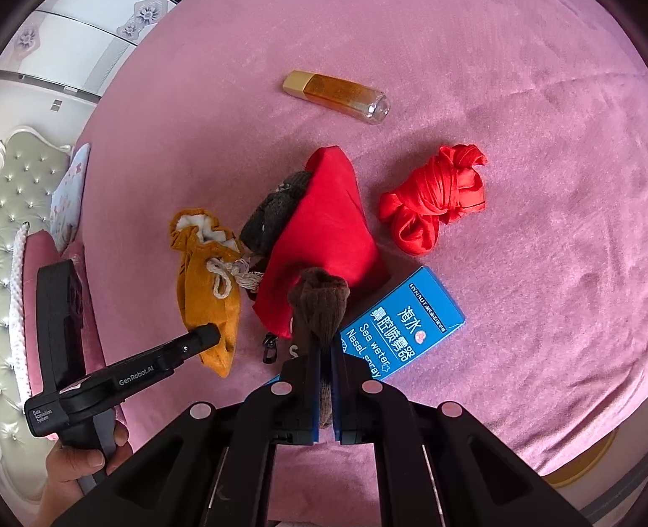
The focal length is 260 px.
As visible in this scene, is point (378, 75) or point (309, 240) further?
point (378, 75)

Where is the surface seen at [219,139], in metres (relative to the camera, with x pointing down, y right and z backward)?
(-0.170, -0.141, -0.304)

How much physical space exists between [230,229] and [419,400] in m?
0.261

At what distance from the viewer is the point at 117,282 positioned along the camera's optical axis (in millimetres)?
439

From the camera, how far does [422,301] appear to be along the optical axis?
0.150m

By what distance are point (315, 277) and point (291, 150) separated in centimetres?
17.1

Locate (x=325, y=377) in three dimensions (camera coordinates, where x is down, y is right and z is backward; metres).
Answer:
(0.049, 0.001, -0.105)

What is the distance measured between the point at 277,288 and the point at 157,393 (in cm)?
40.5

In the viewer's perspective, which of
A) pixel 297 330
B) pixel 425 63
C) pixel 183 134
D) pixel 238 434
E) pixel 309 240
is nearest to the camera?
pixel 238 434

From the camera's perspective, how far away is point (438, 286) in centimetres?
14.7

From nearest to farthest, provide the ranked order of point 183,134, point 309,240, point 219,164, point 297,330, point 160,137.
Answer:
point 297,330 → point 309,240 → point 219,164 → point 183,134 → point 160,137

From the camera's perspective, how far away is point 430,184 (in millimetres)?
162

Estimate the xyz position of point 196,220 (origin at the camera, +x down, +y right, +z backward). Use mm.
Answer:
(-34, -100, -184)

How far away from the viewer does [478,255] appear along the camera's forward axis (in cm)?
17.5

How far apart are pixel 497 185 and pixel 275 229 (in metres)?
0.177

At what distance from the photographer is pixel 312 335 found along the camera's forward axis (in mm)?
113

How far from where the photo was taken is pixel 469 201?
163mm

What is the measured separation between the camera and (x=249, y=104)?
28.4 cm

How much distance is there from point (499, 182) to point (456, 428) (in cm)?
19.0

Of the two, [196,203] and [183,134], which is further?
[183,134]

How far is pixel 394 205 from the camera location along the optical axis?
183mm

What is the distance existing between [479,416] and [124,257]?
24.48 inches

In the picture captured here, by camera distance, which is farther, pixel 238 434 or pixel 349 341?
pixel 349 341
